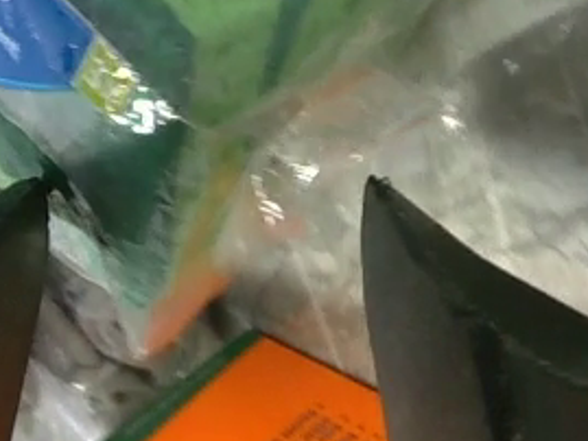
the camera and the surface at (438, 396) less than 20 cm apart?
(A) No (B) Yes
(B) Yes
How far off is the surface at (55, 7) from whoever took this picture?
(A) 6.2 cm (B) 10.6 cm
(B) 10.6 cm
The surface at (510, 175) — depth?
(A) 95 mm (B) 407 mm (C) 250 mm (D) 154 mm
(D) 154 mm
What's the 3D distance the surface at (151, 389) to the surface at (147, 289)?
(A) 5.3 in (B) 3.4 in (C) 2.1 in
(A) 5.3 in
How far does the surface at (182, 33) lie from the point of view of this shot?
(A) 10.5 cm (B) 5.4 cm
(A) 10.5 cm
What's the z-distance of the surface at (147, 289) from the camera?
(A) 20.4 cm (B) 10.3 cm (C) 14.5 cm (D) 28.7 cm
(C) 14.5 cm
